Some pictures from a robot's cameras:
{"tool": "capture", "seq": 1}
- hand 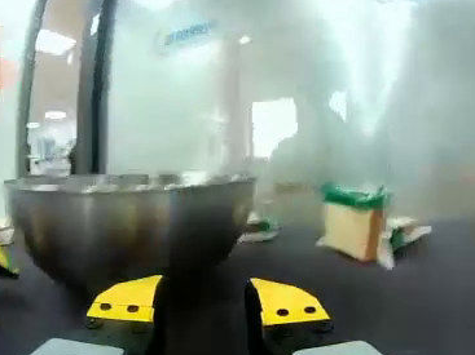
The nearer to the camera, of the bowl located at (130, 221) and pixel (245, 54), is the bowl located at (130, 221).
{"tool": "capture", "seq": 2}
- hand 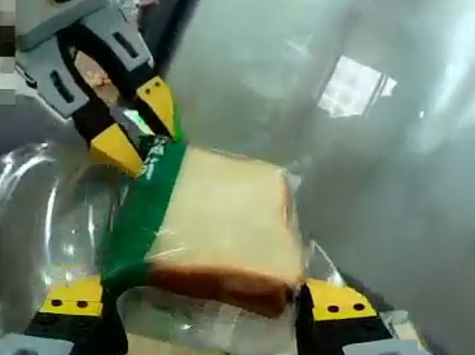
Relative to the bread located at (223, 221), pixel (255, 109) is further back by 19.2 in.
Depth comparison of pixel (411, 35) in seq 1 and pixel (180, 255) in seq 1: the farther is pixel (411, 35) in seq 1.
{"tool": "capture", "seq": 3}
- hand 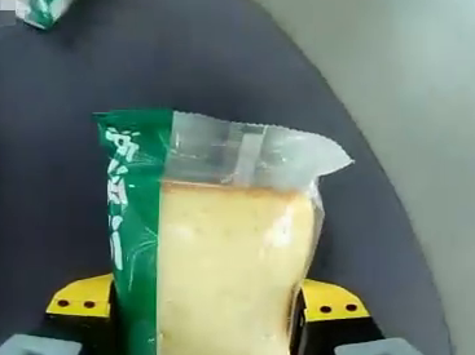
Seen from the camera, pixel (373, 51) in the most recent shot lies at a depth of 5.9 in.
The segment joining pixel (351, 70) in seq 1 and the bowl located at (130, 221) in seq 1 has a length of 21.9 in.
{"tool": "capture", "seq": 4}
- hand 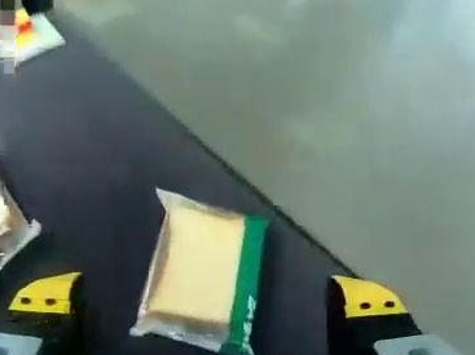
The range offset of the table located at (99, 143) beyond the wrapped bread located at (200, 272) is 2.5 in.
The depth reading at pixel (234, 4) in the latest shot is 7.3 in.
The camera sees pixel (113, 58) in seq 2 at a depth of 6.3 in.
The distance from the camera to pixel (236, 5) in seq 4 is 7.3 in.
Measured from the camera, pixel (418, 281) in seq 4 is 9.7 in away.
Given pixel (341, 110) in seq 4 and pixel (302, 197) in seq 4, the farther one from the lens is pixel (302, 197) in seq 4.
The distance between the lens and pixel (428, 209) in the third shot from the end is 15.5 in.
